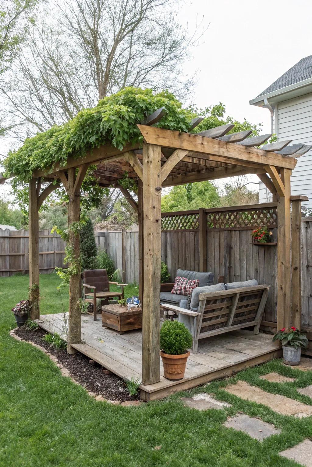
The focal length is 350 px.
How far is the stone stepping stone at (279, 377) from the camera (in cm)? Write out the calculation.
Endpoints: (259, 376), (294, 380)
Physical span ≈ 38.3 cm
Span in pixels = √((294 - 259)² + (380 - 376)²) = 35 px
Depth = focal length · physical span / span in pixels = 350 · 38.3 / 35 = 383.0 cm
